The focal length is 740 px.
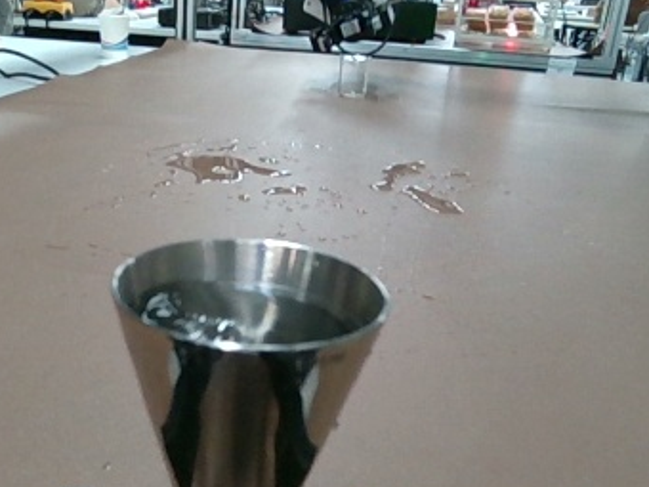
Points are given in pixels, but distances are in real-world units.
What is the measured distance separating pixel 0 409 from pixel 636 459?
0.825 ft

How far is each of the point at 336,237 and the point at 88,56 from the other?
1.18 m

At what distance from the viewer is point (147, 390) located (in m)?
0.12

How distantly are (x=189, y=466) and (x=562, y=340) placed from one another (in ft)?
1.01

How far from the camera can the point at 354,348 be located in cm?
12.0

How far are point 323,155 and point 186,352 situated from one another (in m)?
0.67

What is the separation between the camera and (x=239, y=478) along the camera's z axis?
12.3 centimetres

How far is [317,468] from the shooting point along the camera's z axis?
0.883 feet

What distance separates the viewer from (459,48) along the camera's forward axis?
7.903 feet

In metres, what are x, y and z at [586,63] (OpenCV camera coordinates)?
(0.802, -0.549, 2.366)

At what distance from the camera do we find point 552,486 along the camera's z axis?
10.79 inches

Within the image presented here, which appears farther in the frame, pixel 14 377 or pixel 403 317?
pixel 403 317

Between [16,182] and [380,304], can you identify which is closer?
[380,304]

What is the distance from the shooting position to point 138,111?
0.91 metres

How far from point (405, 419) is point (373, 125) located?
26.79 inches

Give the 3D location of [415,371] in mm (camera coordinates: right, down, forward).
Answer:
(42, 60, 346)

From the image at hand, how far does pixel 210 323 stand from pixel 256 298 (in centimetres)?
1.0

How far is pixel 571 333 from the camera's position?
40.7 centimetres

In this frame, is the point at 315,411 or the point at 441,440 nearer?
the point at 315,411

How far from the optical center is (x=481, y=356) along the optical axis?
1.209ft

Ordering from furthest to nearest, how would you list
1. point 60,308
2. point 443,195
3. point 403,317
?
point 443,195, point 403,317, point 60,308

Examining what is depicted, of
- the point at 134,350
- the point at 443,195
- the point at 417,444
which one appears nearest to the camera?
the point at 134,350

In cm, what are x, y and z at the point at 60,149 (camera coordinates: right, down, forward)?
(-25.2, -8.9, 69.1)
